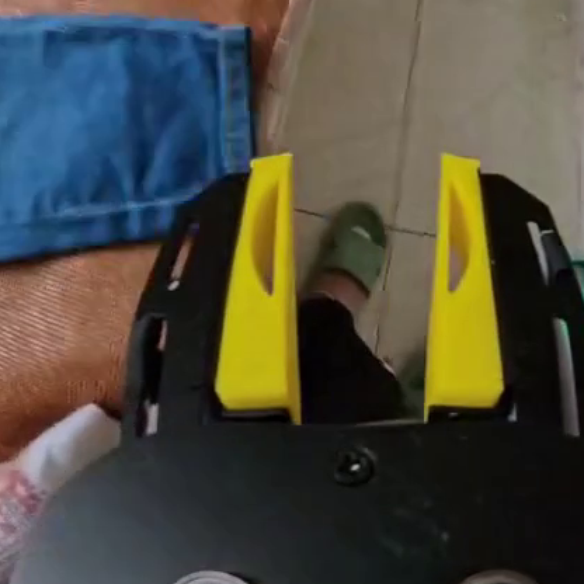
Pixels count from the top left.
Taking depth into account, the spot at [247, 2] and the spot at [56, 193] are 8 in apart.
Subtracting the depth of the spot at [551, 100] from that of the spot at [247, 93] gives -24 in.
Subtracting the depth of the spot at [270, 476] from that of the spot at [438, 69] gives 30 in.
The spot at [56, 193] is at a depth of 10 in.
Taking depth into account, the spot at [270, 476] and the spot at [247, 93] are 10 in apart.
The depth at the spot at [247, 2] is 10 in.
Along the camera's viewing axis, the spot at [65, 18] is 9 in out.
